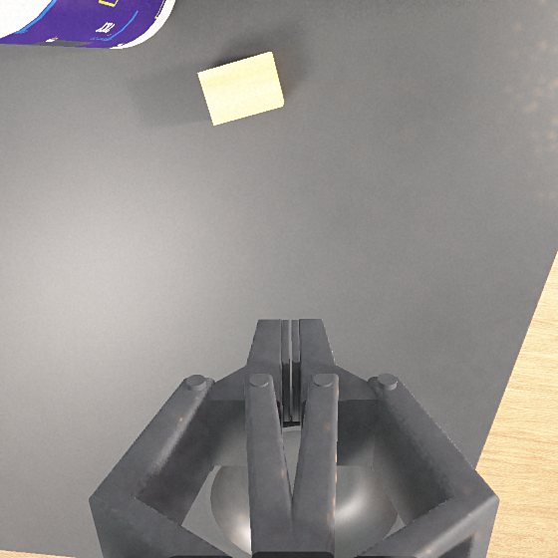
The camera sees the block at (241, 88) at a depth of 20.4 centimeters.
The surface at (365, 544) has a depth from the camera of 32.1 centimeters.
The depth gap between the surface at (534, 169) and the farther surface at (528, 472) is 89.9 centimeters.
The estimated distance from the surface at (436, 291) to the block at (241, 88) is 14.8 centimeters.
